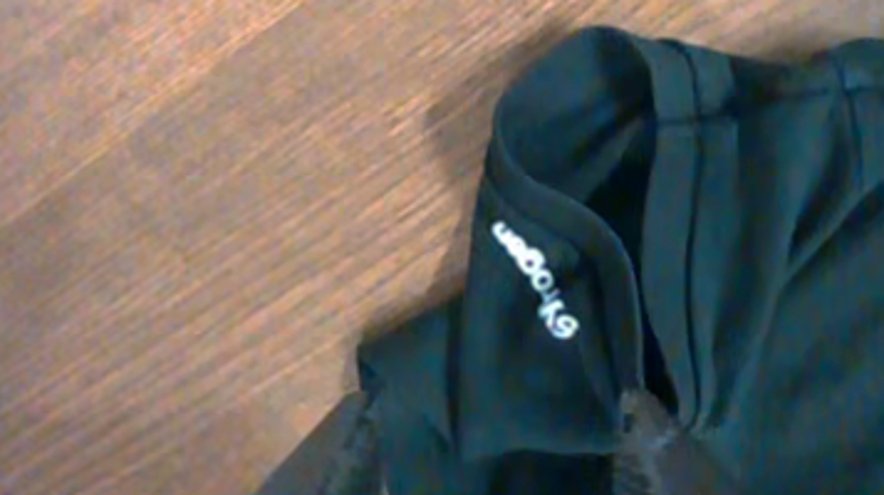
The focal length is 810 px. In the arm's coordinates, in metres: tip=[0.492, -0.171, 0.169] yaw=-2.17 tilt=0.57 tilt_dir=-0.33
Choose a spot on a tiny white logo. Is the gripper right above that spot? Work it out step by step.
Tiny white logo: pixel (528, 256)
Going straight down, the gripper lands at: (585, 299)
Error right in the image ≈ -0.018 m
Error up in the image ≈ 0.013 m
Image right, in the arm's axes = (cos(yaw), sin(yaw)) = (cos(-2.17), sin(-2.17)) = (-0.564, -0.826)
Image up, in the arm's axes = (-sin(yaw), cos(yaw)) = (0.826, -0.564)
Move = error right · image right + error up · image up = -0.018 · (-0.564, -0.826) + 0.013 · (0.826, -0.564) = (0.021, 0.008) m
New position = tip + move = (0.492, -0.171) + (0.021, 0.008) = (0.513, -0.163) m
Length of the move = √(0.021² + 0.008²) = 0.022 m
Lined up (within 0.02 m)? 0.022 ≥ 0.02, so no
